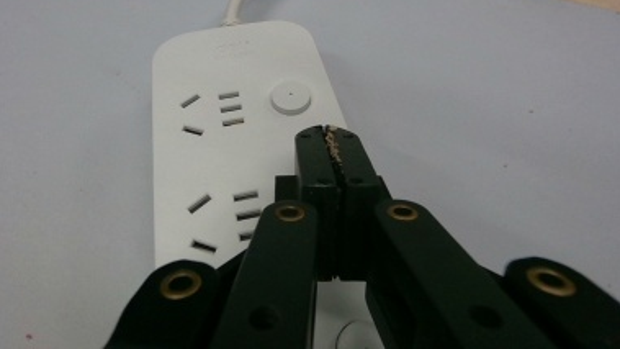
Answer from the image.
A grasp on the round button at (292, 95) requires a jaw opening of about 15 mm.
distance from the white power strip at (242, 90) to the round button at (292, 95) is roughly 19 mm
